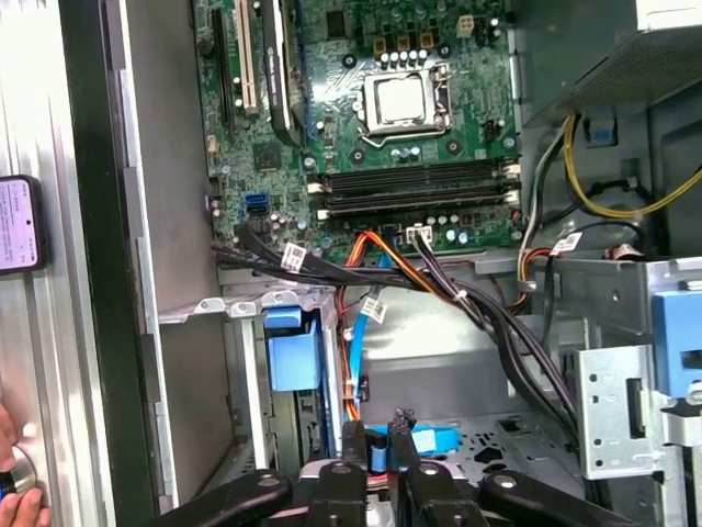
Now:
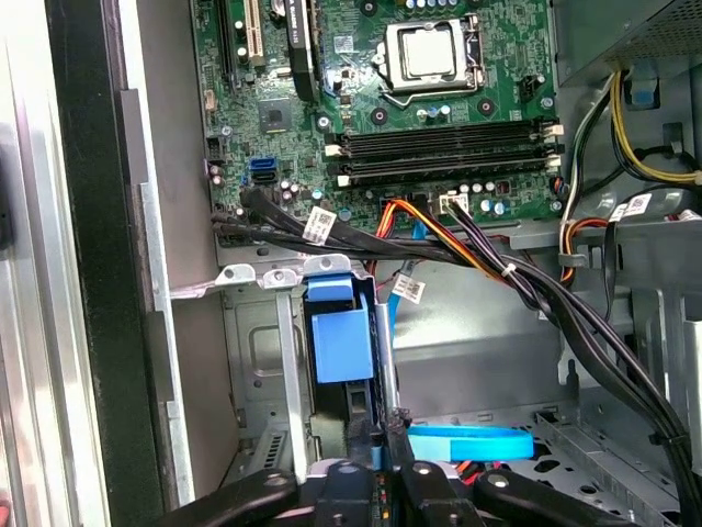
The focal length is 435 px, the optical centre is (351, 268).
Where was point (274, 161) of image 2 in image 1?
[266, 196]
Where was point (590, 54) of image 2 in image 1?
[542, 102]
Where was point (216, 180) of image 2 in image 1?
[216, 213]
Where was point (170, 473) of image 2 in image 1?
[156, 456]
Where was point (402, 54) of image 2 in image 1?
[377, 102]
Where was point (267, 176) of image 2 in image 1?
[259, 209]
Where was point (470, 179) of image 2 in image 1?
[436, 212]
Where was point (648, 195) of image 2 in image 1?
[581, 234]
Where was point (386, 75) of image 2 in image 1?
[364, 120]
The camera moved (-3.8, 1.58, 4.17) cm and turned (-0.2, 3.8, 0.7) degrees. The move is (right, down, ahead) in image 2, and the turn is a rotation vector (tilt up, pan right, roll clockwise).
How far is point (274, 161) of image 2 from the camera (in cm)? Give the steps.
In image 1: (266, 196)
Lens distortion: small
Corrected for the turn = (266, 196) rotated by (0.2, -3.8, -0.7) degrees = (235, 195)
Shift in x = 235 − 274 = -39 px
Pixels from centre = 235 − 351 = -116 px
Depth = (focal length × move right − pixels from centre × move ahead) ÷ shift = (435 × (-3.8) − (-116) × 4.17) ÷ (-39) = (-1653 − (-483.72)) ÷ (-39) = -1169.28 ÷ (-39) = 30.0 cm
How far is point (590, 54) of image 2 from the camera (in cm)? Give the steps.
In image 1: (542, 102)
Lens distortion: small
Corrected for the turn = (542, 102) rotated by (0.2, -3.8, -0.7) degrees = (507, 103)
Shift in x = 507 − 590 = -83 px
Pixels from centre = 507 − 351 = 156 px
Depth = (focal length × move right − pixels from centre × move ahead) ÷ shift = (435 × (-3.8) − 156 × 4.17) ÷ (-83) = (-1653 − 650.52) ÷ (-83) = -2303.52 ÷ (-83) = 27.8 cm
